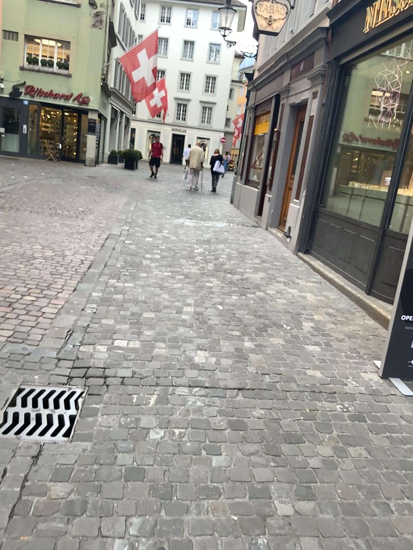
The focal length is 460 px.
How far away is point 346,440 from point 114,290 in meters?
2.55

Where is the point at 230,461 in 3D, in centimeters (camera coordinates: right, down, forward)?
(11, 89, 212)

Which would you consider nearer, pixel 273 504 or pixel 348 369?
pixel 273 504

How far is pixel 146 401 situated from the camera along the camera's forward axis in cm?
254

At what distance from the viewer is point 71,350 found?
307 centimetres

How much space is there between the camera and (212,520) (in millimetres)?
1774

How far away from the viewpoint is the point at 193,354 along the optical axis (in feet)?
10.4

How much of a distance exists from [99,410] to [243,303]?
2190mm

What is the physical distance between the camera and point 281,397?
273 cm

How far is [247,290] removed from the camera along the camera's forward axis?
4.77m

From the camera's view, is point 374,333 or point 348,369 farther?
point 374,333

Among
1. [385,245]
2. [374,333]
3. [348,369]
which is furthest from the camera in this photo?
[385,245]

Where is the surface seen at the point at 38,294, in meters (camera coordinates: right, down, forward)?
(-1.42, 0.22, 3.90)

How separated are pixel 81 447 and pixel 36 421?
320mm

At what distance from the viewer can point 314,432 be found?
7.94 feet

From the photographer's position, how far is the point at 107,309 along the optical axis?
380 centimetres

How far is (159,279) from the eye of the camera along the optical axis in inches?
185

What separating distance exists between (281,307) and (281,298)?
0.91 feet

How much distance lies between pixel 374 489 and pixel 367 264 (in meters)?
3.16

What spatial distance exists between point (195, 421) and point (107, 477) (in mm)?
599

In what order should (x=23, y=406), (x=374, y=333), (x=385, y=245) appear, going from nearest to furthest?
(x=23, y=406) < (x=374, y=333) < (x=385, y=245)

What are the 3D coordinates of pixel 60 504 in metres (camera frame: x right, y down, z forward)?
(-0.56, 0.90, 1.76)
